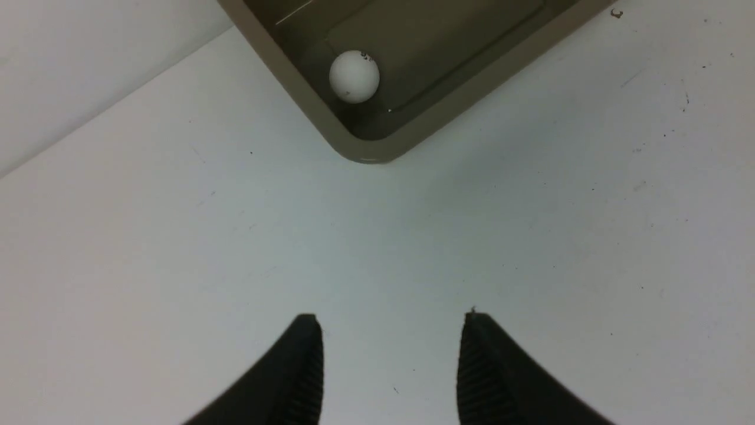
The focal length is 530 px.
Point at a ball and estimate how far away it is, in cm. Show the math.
Position in the image: (355, 72)
Opposite edges: (336, 58), (372, 94)
Span in the image = √((372 - 336)² + (94 - 58)²) = 51 px
True span ≈ 3.9 cm
Distance from the camera = focal length × true span / span in the image = 530 × 3.9 / 51 = 40.5 cm
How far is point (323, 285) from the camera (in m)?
0.393
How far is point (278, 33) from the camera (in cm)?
46.3
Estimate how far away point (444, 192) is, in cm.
41.3
